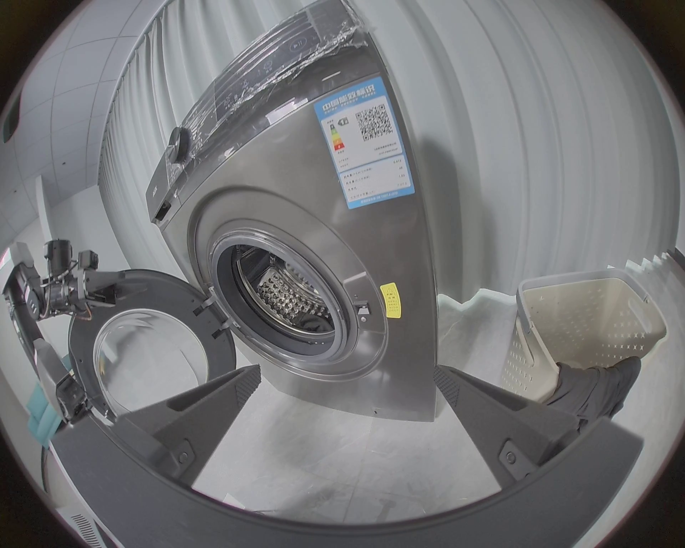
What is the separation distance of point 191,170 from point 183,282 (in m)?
0.28

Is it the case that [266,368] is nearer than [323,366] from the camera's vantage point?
No

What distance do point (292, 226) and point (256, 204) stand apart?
61 millimetres

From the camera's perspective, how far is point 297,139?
0.525 ft

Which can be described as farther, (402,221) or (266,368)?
(266,368)

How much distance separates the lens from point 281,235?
244 millimetres

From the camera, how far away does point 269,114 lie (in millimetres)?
150

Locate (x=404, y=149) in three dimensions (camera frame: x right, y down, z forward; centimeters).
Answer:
(5.3, -10.8, 13.9)

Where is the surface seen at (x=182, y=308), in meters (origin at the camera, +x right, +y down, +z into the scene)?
(-0.385, 0.085, 0.348)

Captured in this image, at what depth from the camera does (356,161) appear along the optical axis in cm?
15.7

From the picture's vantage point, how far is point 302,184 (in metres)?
0.19

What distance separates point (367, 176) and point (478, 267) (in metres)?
0.79

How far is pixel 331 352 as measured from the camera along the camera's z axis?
353mm

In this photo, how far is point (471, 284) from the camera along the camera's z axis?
28.68 inches

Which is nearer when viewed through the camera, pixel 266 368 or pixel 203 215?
pixel 203 215

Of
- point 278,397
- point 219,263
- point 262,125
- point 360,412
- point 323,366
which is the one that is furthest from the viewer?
point 278,397

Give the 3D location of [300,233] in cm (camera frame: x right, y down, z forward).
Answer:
(-5.5, -5.1, 23.1)

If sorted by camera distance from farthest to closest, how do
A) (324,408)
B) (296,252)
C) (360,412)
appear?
(324,408) → (360,412) → (296,252)

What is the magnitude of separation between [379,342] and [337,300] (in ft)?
0.33

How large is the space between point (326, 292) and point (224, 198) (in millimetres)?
211

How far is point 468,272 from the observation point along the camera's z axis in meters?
0.70

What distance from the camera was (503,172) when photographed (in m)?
0.49

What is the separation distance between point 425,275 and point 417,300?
0.124 feet
